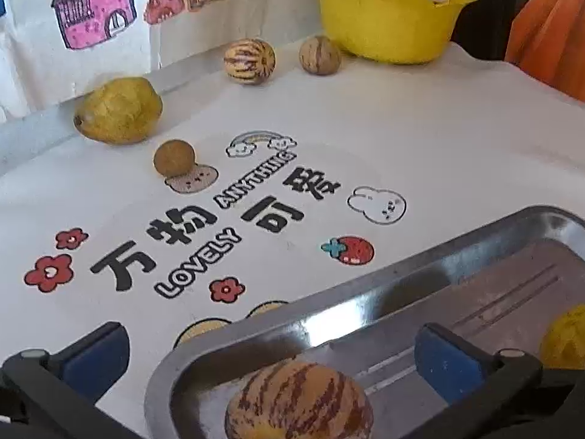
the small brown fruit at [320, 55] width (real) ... 4.7 cm.
